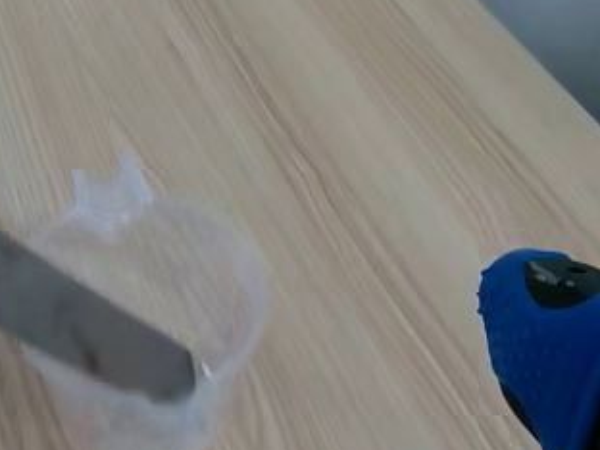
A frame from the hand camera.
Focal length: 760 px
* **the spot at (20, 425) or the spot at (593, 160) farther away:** spot at (593, 160)
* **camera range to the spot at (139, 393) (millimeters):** 258
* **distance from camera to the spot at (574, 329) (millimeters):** 95
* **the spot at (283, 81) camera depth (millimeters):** 497
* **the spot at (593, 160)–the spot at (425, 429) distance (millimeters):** 244
